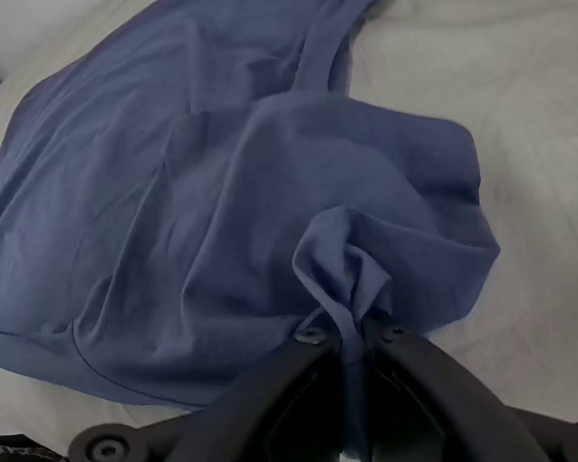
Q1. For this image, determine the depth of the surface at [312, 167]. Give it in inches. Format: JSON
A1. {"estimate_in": 6}

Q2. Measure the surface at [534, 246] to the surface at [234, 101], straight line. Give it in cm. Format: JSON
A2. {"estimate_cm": 19}

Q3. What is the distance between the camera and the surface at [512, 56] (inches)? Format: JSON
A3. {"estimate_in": 5}

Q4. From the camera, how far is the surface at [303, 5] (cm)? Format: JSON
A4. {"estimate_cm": 23}

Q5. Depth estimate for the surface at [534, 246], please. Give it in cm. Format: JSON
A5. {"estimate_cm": 11}

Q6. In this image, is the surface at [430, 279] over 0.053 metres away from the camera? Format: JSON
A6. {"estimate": true}

